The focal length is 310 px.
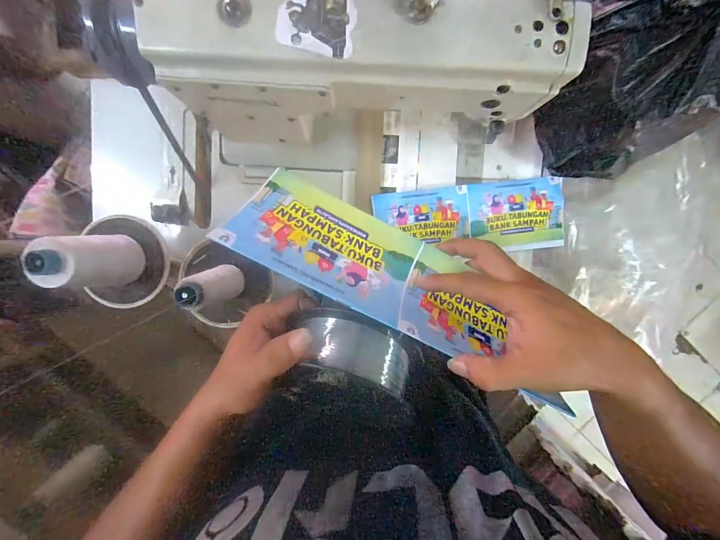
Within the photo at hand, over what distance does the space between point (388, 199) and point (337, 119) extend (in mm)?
144

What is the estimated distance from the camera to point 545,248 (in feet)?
1.720

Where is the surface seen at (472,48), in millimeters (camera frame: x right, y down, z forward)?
(105, -206, 292)

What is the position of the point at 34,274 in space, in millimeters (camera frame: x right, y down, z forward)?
(-313, 4, 302)

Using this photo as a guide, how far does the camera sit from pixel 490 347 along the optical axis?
0.270m

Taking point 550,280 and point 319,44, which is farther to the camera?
point 550,280

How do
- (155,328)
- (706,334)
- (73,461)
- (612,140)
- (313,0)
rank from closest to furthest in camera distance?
(313,0)
(612,140)
(73,461)
(155,328)
(706,334)

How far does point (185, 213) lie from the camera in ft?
1.689

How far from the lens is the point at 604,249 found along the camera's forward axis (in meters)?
0.517

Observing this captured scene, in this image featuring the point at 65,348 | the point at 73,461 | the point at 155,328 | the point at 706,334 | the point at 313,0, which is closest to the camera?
the point at 313,0

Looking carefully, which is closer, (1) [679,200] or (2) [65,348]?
(1) [679,200]

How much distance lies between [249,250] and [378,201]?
0.313 m

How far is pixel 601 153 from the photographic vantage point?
43.3 centimetres

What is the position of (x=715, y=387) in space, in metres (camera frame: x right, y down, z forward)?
(1.491, 0.494, 1.315)

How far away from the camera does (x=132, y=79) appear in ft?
1.117

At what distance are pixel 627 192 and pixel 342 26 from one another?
50.3 centimetres

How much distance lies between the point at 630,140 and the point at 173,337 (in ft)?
2.912

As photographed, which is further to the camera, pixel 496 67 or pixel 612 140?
pixel 612 140

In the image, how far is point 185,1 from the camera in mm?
289

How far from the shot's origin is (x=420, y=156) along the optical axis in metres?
0.513

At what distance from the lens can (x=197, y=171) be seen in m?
0.508

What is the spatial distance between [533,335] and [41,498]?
0.652m

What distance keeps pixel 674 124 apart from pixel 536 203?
0.174 metres
